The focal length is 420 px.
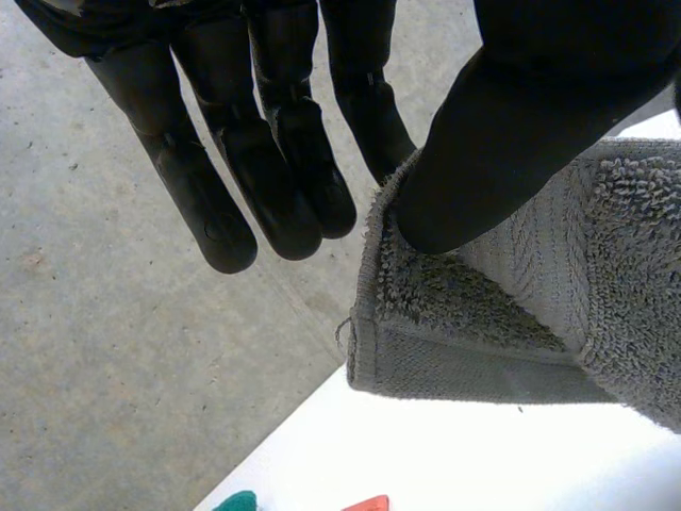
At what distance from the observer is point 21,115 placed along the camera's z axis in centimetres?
57.6

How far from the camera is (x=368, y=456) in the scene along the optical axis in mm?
414

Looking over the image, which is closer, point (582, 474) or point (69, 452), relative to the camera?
point (582, 474)

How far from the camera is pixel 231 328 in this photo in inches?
25.47

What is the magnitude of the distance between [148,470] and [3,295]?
30.4 centimetres

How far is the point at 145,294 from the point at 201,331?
9.8 centimetres

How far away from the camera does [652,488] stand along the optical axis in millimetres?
224

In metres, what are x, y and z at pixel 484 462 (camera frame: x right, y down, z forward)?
(0.108, 0.153, 0.312)

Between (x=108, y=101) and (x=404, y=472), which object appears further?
(x=108, y=101)

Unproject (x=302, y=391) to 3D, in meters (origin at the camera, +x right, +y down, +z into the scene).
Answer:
(-0.063, 0.214, 0.676)

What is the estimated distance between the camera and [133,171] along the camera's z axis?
0.62 meters

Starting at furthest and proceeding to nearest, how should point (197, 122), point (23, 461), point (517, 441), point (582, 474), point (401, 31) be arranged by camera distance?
point (401, 31), point (197, 122), point (23, 461), point (517, 441), point (582, 474)

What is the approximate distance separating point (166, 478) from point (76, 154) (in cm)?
48.0

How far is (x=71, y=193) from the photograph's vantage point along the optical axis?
0.59 metres

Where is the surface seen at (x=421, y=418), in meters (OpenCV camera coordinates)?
(0.079, 0.158, 0.411)

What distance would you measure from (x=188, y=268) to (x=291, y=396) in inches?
10.13

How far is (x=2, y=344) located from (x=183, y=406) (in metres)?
0.24

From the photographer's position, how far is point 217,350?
2.085ft

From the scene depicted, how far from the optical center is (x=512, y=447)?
308 millimetres

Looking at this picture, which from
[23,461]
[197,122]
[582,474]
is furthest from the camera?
[197,122]

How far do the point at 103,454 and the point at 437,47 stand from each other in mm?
937

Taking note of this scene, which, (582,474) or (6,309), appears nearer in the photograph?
(582,474)

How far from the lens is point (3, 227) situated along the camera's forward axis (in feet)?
1.81
